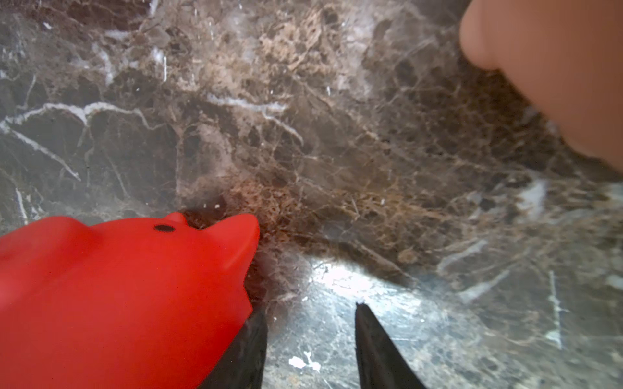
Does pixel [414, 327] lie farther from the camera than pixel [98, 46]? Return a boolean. false
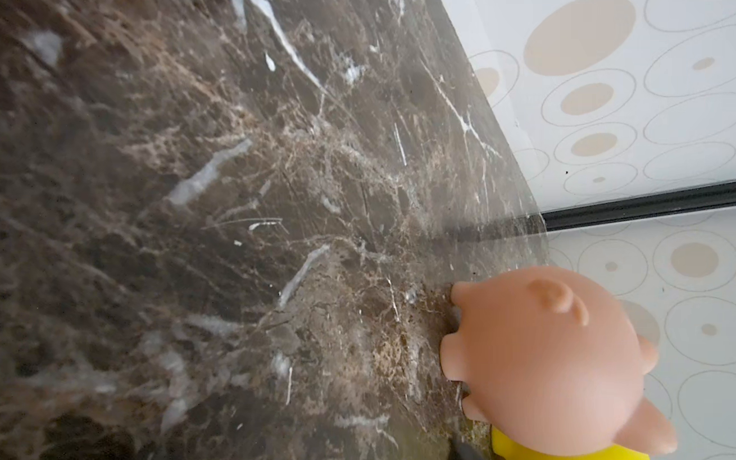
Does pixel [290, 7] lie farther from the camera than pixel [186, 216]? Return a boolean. true
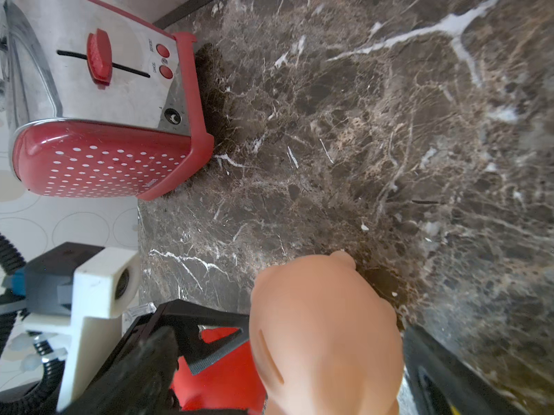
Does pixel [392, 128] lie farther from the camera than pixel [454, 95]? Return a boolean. true
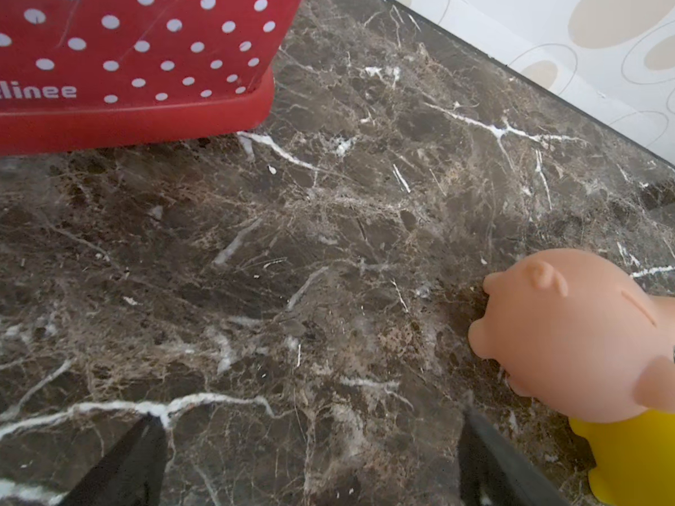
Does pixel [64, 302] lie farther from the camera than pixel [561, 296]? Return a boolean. false
